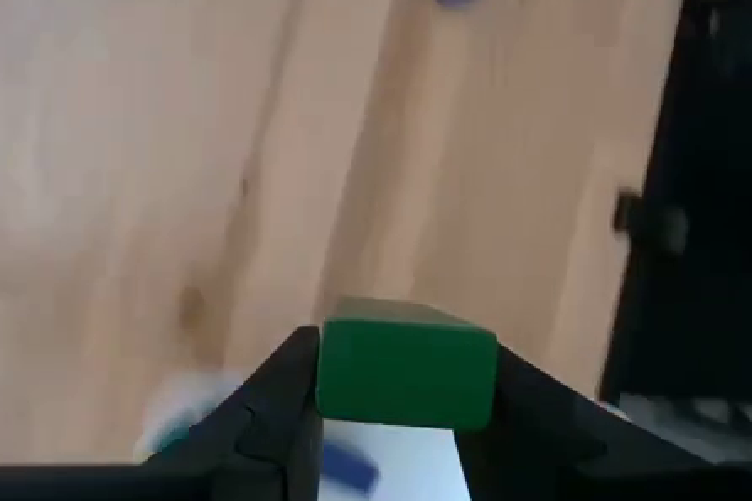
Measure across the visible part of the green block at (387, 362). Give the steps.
True size ~ 2.3 cm
Endpoints: (318, 355), (496, 373)
Size in the image = sqrt((496 - 318)**2 + (373 - 355)**2) = 179 px
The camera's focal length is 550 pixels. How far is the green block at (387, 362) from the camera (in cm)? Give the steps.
Distance = focal length * true size / size in the image = 550 * 2.3 / 179 = 7.1 cm
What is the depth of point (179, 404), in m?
0.231
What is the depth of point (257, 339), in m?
0.242
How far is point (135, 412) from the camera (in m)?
0.224
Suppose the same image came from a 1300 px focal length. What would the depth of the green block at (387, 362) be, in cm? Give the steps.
Distance = focal length * true size / size in the image = 1300 * 2.3 / 179 = 16.7 cm
